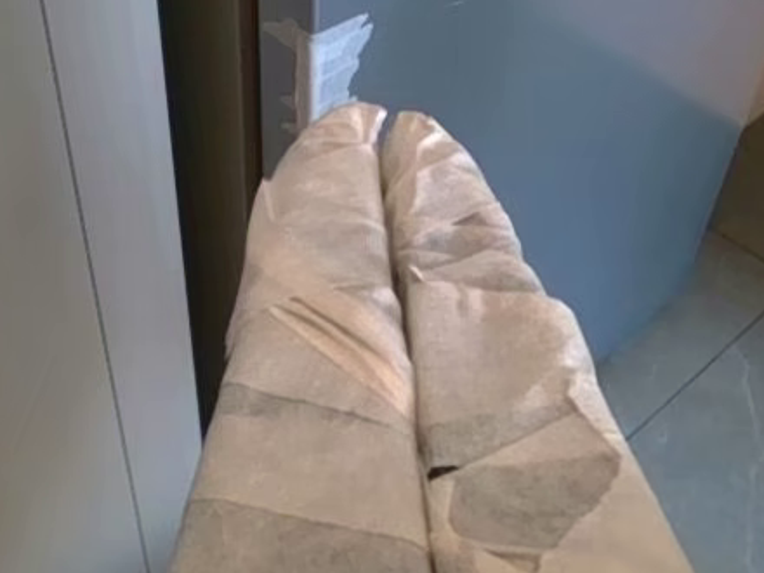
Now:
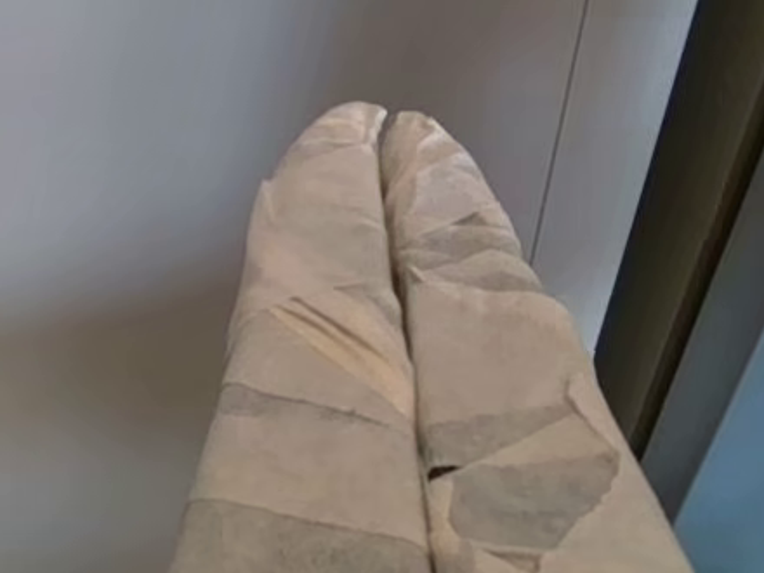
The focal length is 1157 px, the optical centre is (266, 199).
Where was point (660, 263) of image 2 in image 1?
[219, 209]
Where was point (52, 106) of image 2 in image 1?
out of view
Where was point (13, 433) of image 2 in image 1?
out of view
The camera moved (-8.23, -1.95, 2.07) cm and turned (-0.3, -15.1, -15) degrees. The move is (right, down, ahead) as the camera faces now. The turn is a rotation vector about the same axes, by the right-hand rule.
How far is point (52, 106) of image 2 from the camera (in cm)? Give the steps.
Match in image 1: out of view, so can't triangulate
Depth ≈ 48.2 cm
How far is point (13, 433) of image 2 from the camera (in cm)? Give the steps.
Match in image 1: out of view, so can't triangulate
Depth ≈ 62.6 cm
